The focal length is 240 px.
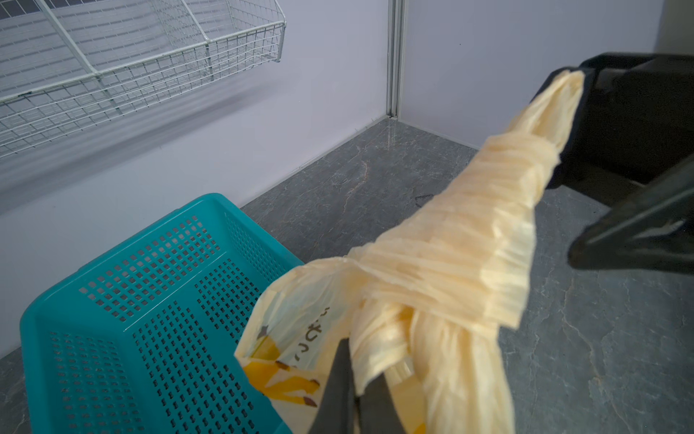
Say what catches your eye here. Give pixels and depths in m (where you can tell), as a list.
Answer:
- teal perforated basket (150, 319): 0.388 m
- knot (450, 263)

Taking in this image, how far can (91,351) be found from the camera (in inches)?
12.60

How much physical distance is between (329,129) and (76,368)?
0.617 m

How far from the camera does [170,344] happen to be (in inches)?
14.21

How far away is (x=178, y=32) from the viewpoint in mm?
377

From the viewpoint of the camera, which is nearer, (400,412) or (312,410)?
(400,412)

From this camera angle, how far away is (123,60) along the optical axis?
0.350 m

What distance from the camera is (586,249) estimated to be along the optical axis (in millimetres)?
89

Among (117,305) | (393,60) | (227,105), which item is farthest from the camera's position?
(393,60)

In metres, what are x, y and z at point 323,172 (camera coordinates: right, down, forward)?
(-0.069, -0.097, 0.617)

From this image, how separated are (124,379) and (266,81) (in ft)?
1.684

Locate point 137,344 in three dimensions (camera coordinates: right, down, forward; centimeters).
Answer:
(-31.9, 18.3, 36.5)

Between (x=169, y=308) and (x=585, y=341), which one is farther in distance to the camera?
(x=169, y=308)

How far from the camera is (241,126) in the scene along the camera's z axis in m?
0.511

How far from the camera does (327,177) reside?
60.1 cm

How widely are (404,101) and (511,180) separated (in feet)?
2.577

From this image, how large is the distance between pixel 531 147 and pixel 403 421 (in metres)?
0.093

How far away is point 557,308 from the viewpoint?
1.163 ft
